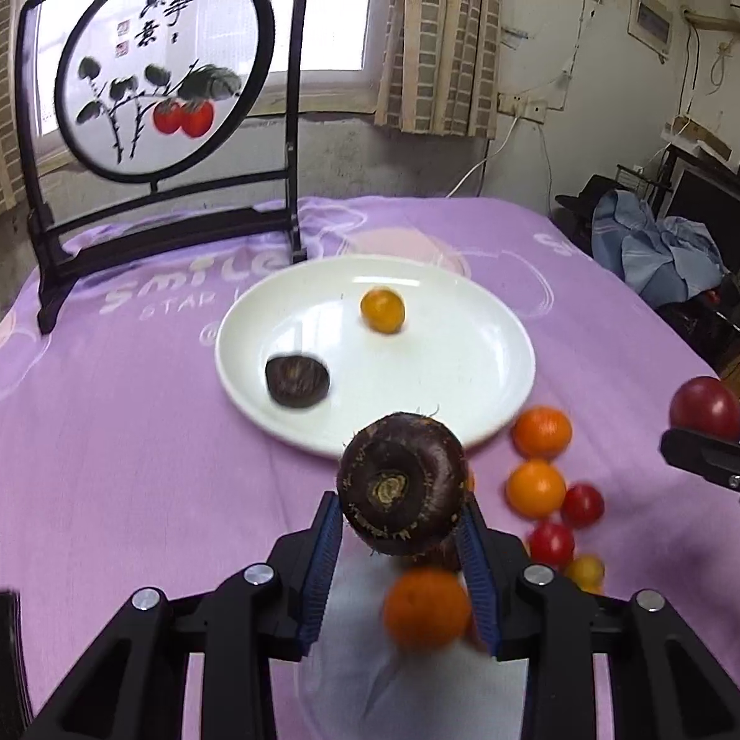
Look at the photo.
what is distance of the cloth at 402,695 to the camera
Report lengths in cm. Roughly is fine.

15 cm

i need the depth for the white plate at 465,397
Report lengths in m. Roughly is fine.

0.29 m

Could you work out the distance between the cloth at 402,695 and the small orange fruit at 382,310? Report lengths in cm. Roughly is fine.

28 cm

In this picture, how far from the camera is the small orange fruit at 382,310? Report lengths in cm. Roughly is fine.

32 cm

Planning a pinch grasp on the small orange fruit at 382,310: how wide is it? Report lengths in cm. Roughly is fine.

4 cm

